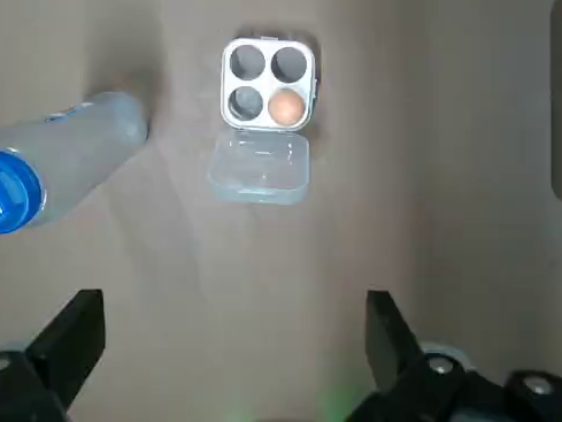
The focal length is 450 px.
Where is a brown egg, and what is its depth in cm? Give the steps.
Location: (286, 106)
Edges: (273, 95), (299, 120)
Apparent size = √((299 - 273)² + (120 - 95)²) = 36 px
Real size ≈ 4.0 cm
Distance = focal length × real size / apparent size = 450 × 4.0 / 36 = 50.0 cm
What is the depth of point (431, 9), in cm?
50.4
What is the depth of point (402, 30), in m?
0.51
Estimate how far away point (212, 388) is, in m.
0.65
